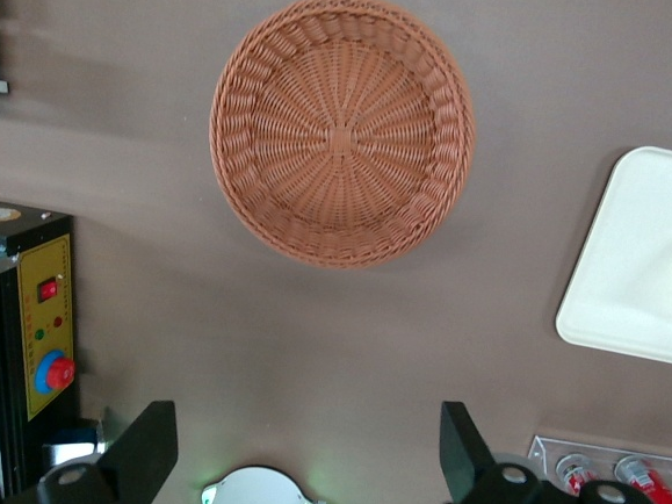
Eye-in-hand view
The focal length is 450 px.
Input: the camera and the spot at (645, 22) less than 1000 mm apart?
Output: yes
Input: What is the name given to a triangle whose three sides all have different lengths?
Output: A triangle whose three sides all differ in length is called a scalene triangle.
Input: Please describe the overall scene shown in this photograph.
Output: The photograph looks down on a greyish-brown surface with a round woven basket near the top and a white, rounded-corner item at the right edge. A black and yellow unit with a red button stands at the left, while cans in a clear container are partly visible at the lower right. Two dark gripper fingers and a white rounded object appear along the bottom edge.
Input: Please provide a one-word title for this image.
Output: Workspace
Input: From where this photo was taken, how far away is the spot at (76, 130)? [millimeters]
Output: 574 mm
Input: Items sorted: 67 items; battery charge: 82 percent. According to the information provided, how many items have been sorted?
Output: 67 items
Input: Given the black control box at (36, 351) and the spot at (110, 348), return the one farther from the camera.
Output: the spot at (110, 348)
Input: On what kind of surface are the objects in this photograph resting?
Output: The objects rest on a plain, smooth, greyish-brown surface.
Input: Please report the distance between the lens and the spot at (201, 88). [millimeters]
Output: 548 mm
